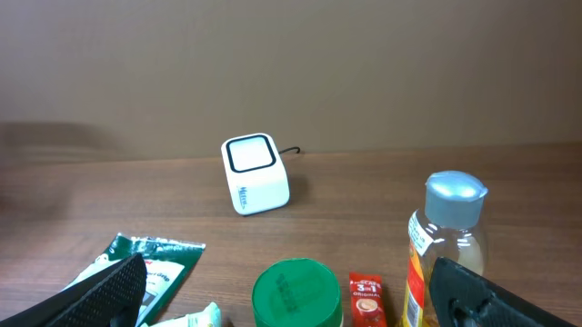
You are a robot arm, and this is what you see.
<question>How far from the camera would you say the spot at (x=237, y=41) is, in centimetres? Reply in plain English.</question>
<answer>The spot at (x=237, y=41) sits 56.3 cm from the camera.</answer>
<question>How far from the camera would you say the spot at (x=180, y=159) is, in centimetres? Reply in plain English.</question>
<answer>The spot at (x=180, y=159) sits 69.3 cm from the camera.</answer>
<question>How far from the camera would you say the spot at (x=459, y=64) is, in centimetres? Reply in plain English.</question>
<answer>The spot at (x=459, y=64) sits 51.9 cm from the camera.</answer>
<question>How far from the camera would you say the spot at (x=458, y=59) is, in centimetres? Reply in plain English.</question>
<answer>The spot at (x=458, y=59) sits 51.6 cm from the camera.</answer>
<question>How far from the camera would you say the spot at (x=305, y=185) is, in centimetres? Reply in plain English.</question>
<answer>The spot at (x=305, y=185) sits 51.5 cm from the camera.</answer>
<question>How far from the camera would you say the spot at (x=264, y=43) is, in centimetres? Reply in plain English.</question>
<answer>The spot at (x=264, y=43) sits 55.7 cm from the camera.</answer>
